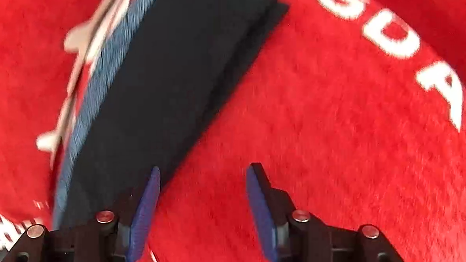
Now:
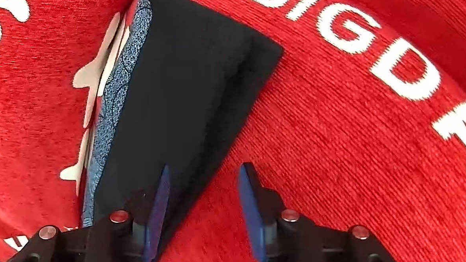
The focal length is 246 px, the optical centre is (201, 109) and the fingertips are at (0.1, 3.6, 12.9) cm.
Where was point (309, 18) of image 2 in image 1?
out of view
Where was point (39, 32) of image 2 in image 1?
out of view
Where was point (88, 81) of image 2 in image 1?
[79, 43]
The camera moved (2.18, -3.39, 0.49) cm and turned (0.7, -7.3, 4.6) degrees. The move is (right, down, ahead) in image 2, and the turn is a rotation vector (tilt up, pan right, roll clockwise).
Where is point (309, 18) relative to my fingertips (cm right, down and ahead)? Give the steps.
Same point in image 1: out of view, so can't triangulate
Depth ≈ 12.5 cm
Right of the camera ≈ 6.2 cm
Down from the camera ≈ -5.2 cm
From the fingertips = (right, down, depth) − fingertips = (6.2, -5.2, 12.5) − (0.1, 3.6, 12.9) = (6.1, -8.8, -0.4) cm
Between the fingers? no
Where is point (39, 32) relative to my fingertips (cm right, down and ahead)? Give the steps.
Same point in image 1: out of view, so can't triangulate
Depth ≈ 22.7 cm
Right of the camera ≈ -18.6 cm
Down from the camera ≈ -8.9 cm
From the fingertips = (right, down, depth) − fingertips = (-18.6, -8.9, 22.7) − (0.1, 3.6, 12.9) = (-18.7, -12.5, 9.8) cm
Between the fingers? no
